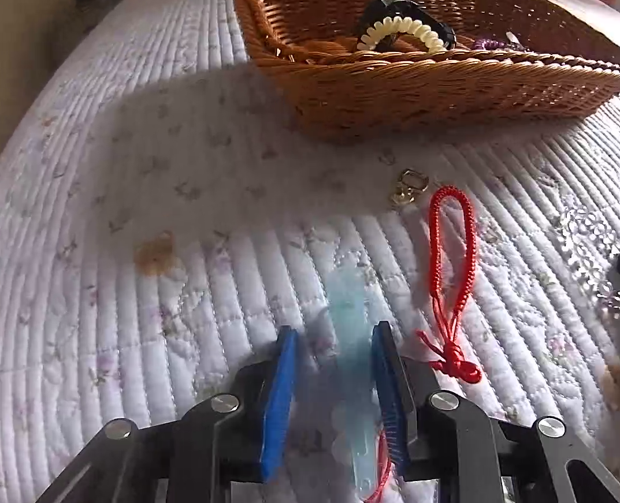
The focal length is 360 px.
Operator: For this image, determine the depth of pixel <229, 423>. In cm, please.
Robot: It's 7.3 centimeters away.
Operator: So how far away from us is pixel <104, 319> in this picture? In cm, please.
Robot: Pixel <104, 319> sits about 13.2 centimeters away.
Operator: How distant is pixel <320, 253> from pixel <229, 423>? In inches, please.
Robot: Roughly 3.3 inches.
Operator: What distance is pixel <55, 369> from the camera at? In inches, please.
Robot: Depth: 4.7 inches.
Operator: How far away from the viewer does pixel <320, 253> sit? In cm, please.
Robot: It's roughly 14.5 centimeters from the lens.
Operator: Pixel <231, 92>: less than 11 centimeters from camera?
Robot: no
